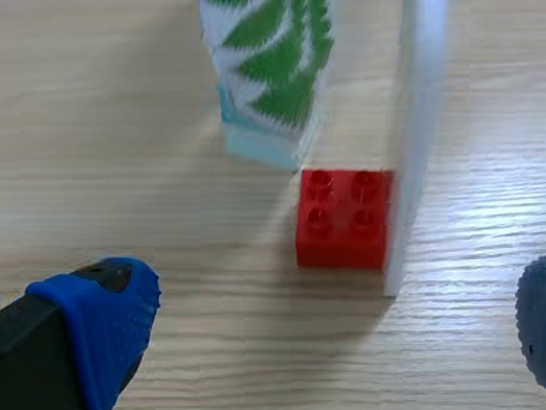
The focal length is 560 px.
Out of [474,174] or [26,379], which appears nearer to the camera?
[26,379]

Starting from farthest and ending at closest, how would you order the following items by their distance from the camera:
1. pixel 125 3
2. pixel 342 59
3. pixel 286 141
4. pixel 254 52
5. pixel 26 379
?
pixel 125 3 → pixel 342 59 → pixel 286 141 → pixel 254 52 → pixel 26 379

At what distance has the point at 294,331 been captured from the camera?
0.644 feet

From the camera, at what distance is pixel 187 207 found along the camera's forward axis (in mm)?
226

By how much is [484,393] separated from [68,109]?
0.690 ft

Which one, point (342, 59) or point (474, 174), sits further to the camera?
point (342, 59)

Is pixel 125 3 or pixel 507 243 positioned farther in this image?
pixel 125 3

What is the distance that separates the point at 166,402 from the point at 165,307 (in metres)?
0.04

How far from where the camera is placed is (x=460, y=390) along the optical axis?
0.594ft

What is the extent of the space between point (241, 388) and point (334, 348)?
0.04 metres

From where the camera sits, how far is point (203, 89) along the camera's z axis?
258 mm

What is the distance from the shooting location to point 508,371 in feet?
0.60

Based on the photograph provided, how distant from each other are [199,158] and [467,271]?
118 mm

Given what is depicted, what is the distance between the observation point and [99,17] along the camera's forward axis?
28.7cm

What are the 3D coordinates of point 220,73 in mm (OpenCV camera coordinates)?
(-16, -39, 172)

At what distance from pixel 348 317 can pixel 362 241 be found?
0.096ft

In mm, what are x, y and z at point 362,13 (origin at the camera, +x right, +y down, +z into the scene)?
(44, -93, 278)

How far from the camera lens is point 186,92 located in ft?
0.85

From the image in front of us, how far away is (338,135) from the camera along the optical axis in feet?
0.79

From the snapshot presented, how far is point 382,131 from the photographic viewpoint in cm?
24.1

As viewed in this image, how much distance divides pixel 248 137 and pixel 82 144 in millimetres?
76

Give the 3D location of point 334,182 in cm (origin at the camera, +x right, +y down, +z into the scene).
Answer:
(2.2, -0.8, 19.9)

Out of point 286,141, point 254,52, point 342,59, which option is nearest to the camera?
point 254,52
